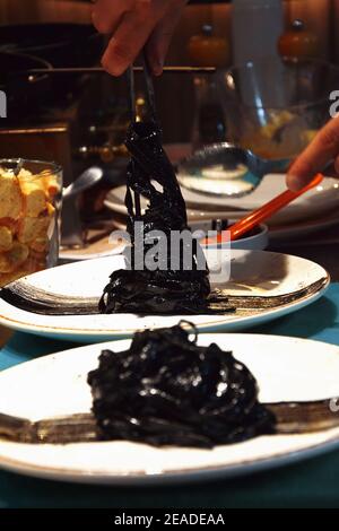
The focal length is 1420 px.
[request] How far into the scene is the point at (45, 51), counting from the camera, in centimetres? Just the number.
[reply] 215.4
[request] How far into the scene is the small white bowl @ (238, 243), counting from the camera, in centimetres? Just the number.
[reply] 161.8
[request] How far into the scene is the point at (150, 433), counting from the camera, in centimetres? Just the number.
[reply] 113.4
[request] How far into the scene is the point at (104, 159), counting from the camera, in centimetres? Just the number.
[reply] 203.6
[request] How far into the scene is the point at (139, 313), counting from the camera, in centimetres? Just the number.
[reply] 142.1
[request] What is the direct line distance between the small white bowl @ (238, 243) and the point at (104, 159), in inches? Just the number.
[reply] 18.5
